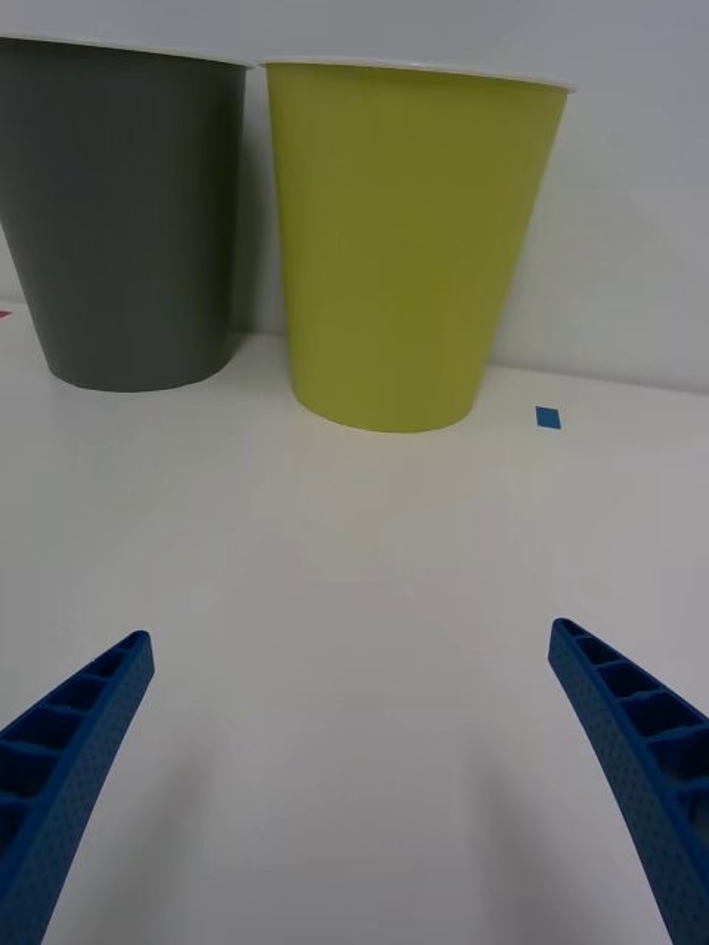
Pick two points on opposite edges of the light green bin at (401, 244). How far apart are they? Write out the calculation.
Actual size ~ 22.7 cm
Edges: (392, 432), (417, 70)
Apparent size = sqrt((417 - 392)**2 + (432 - 70)**2) = 363 px
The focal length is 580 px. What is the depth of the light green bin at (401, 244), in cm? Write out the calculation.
Distance from the camera = focal length * actual size / apparent size = 580 * 22.7 / 363 = 36.3 cm
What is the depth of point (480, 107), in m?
0.31
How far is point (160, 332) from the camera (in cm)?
44.4
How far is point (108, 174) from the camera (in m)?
0.37
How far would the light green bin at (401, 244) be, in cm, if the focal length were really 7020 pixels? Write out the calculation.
Distance from the camera = focal length * actual size / apparent size = 7020 * 22.7 / 363 = 439.0 cm
